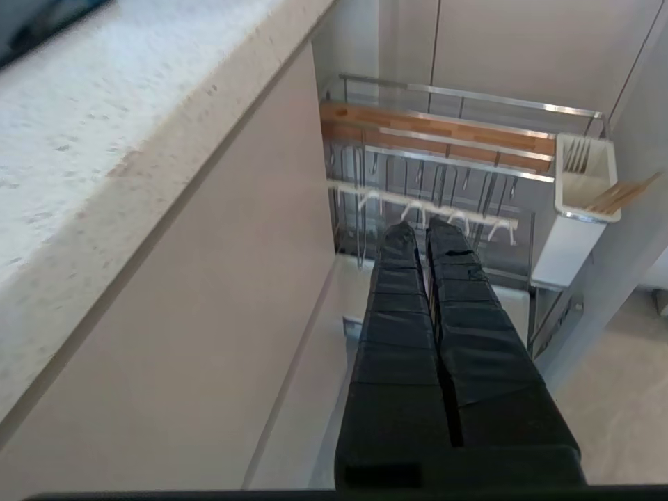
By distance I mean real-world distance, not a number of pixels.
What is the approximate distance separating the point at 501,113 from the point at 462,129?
0.217m

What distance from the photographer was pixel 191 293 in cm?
29.5

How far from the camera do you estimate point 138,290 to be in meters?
0.244

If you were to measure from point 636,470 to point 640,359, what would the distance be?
24.3 centimetres

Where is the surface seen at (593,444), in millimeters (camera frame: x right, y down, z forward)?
(523, 393, 860)

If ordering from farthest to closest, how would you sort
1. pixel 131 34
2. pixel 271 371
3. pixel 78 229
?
pixel 271 371, pixel 131 34, pixel 78 229

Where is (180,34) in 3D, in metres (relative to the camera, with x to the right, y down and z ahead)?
(-0.085, -0.120, 0.262)

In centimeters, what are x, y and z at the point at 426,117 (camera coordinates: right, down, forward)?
(13.3, -19.2, 64.9)

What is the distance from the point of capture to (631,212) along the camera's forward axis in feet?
1.658

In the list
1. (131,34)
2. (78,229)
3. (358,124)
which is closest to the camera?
(78,229)

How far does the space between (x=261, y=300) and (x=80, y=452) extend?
20.4cm

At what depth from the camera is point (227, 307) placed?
13.67 inches

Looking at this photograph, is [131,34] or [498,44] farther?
[498,44]

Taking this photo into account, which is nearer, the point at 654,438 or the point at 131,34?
the point at 131,34

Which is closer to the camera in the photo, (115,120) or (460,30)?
(115,120)

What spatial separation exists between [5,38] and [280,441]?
0.459 m

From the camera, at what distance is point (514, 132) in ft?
2.015

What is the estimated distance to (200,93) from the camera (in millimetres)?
238

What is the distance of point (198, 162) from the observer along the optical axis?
0.251 m

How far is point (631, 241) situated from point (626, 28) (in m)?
0.353

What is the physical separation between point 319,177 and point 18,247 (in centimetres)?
37.1

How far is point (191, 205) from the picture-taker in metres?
0.278

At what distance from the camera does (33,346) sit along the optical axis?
175 mm
